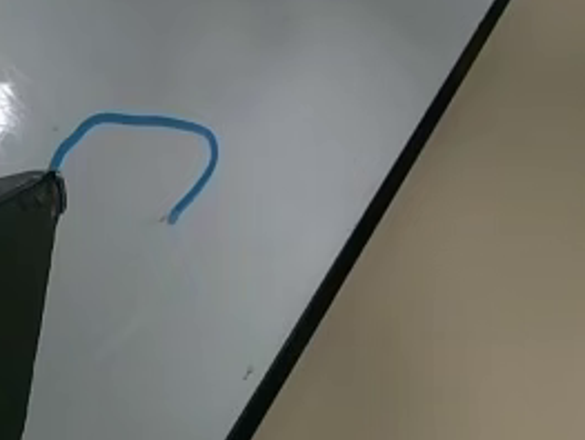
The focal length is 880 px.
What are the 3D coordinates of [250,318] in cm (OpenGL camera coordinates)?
(-0.9, -2.1, -19.0)

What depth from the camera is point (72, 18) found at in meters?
0.186

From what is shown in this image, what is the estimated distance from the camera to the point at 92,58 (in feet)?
0.609

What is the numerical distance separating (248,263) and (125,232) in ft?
0.093

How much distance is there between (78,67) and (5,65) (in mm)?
16

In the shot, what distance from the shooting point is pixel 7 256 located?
8.5cm

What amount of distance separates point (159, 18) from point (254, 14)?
26 mm

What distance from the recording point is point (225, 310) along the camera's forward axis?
18.8 centimetres

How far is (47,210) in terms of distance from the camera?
102 millimetres

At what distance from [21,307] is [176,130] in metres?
0.107

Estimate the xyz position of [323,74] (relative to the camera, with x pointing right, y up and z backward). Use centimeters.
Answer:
(0.8, 3.6, -21.8)

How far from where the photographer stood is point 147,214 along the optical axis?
0.184 m

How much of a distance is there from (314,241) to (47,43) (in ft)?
0.241

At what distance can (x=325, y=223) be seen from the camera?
0.676 ft

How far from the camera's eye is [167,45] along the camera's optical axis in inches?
7.72

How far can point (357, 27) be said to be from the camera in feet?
0.748

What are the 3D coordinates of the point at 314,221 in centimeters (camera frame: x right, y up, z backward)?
(0.5, 0.0, -20.5)
